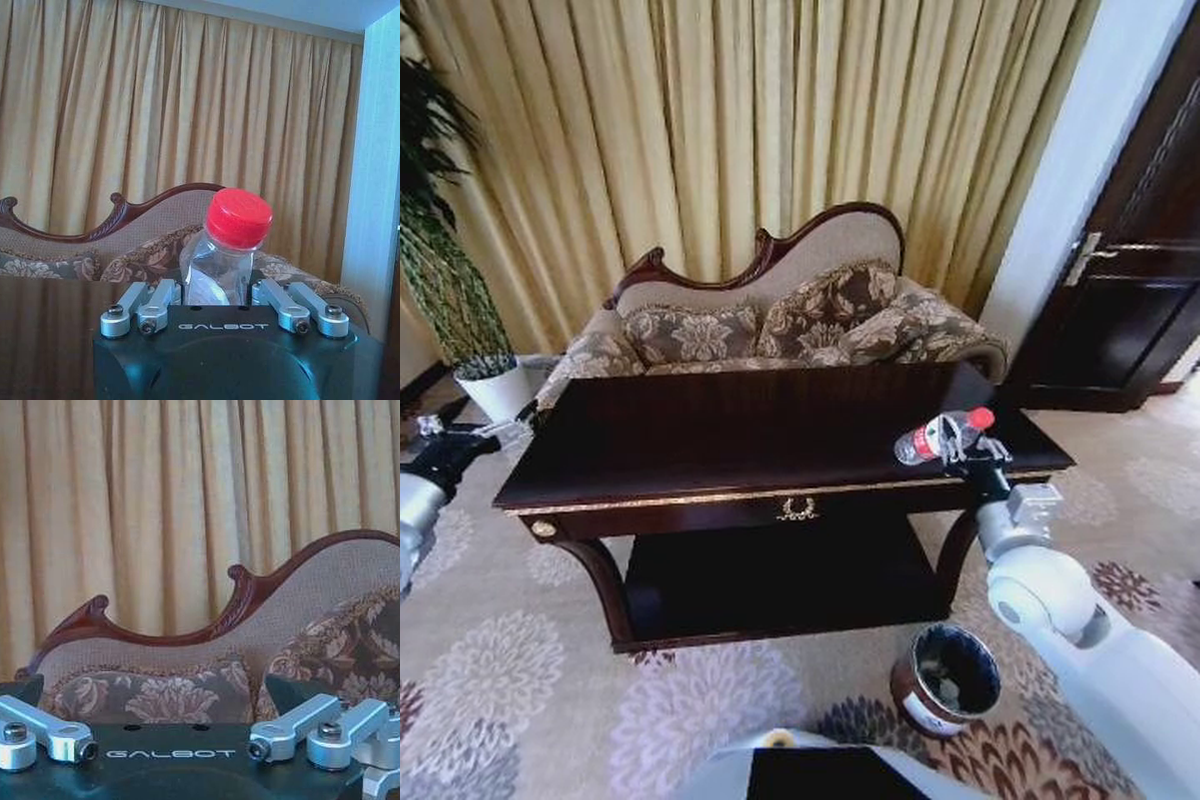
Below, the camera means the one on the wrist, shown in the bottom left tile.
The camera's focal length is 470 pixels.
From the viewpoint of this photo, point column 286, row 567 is one hundred ninety-eight centimetres away.
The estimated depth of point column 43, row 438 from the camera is two hundred eighteen centimetres.
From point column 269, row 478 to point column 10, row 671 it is one hundred sixty-four centimetres.
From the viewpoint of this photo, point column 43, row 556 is two hundred twenty-four centimetres away.
